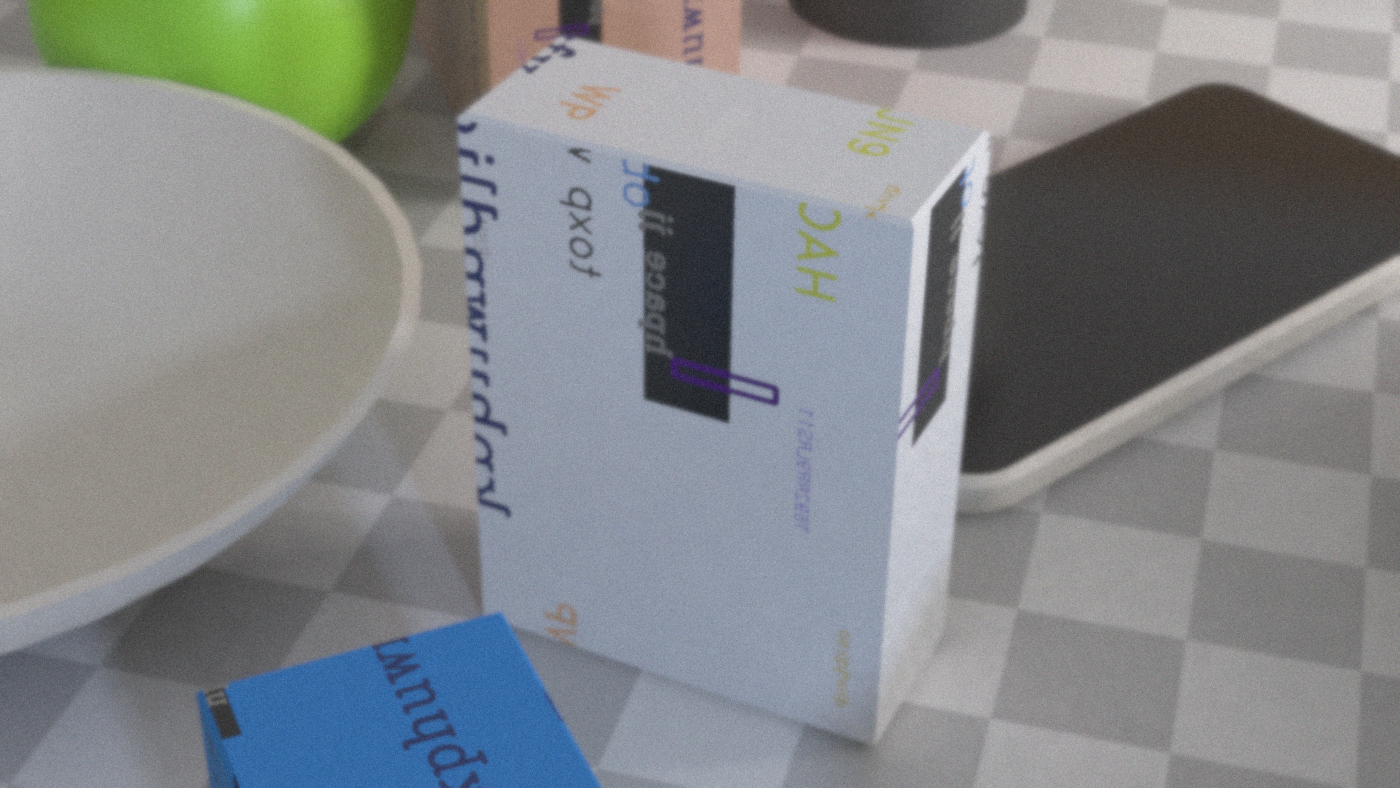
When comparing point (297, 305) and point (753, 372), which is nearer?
point (753, 372)

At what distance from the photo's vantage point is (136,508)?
1.231 feet

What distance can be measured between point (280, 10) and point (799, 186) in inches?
7.02

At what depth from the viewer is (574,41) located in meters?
0.327

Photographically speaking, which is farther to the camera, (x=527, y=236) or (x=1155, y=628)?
(x=1155, y=628)

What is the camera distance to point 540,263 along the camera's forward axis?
0.315 m

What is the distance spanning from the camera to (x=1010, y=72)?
0.526 meters

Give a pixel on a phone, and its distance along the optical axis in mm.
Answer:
(1160, 274), 434 mm

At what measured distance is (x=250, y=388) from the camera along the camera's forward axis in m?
0.396

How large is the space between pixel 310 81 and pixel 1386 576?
225mm

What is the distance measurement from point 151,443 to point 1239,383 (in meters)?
0.198

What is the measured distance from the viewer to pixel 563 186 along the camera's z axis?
0.306 m

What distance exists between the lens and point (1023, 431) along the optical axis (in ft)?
1.279

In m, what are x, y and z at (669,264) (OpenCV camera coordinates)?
(-0.004, -0.018, 0.305)

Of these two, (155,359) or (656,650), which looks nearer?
(656,650)

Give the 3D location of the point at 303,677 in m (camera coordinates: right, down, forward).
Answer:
(-0.051, 0.036, 0.288)

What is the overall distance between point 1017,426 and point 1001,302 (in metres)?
0.041

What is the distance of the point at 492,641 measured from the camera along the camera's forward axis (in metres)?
0.294
